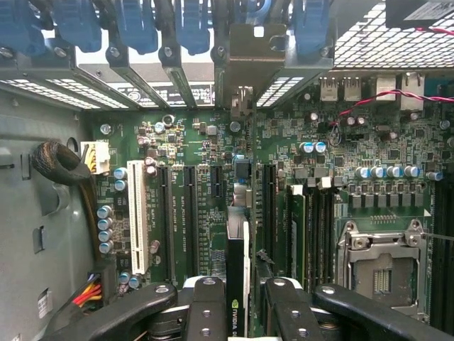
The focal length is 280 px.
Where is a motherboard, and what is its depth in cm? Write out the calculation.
Pixel: (333, 190)
Opposite edges: (96, 179), (433, 208)
Span in pixels = √((433 - 96)² + (208 - 179)²) = 338 px
Real span ≈ 27.4 cm
Distance = focal length · real span / span in pixels = 280 · 27.4 / 338 = 22.7 cm
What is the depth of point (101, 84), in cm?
13.8
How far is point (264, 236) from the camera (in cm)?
22.3
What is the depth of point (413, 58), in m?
0.165
